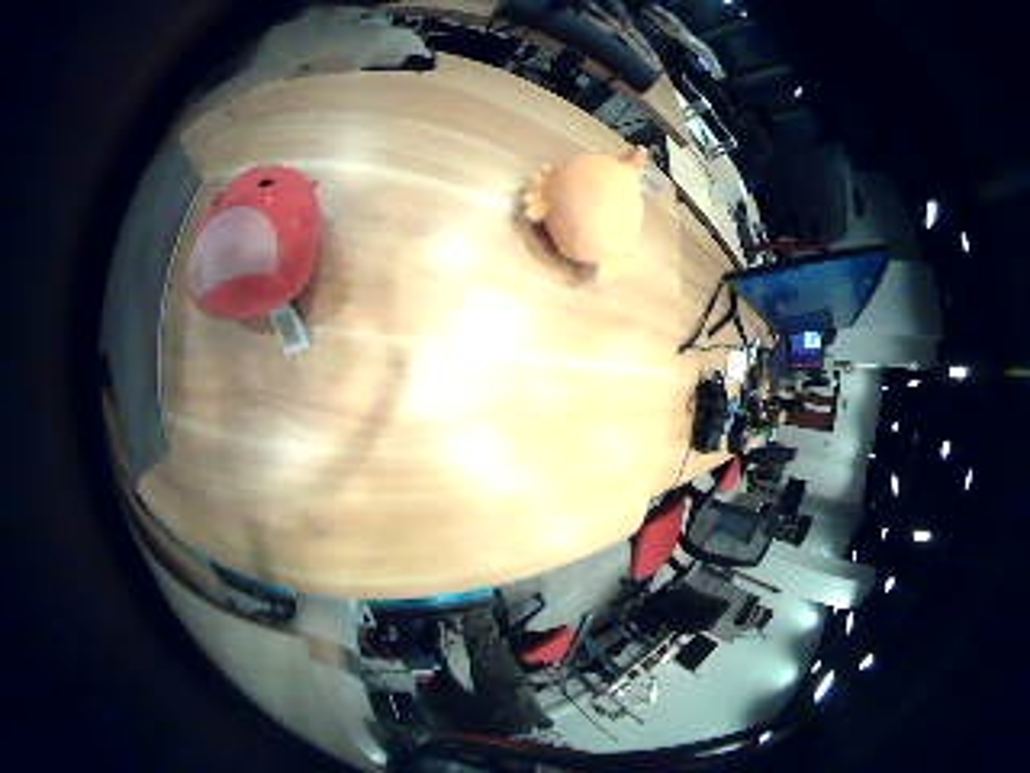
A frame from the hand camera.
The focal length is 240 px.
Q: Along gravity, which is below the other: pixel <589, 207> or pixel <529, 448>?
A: Pixel <529, 448>
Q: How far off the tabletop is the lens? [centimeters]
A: About 23.1 centimeters
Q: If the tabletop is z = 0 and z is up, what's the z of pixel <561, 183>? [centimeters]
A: About 6.0 centimeters
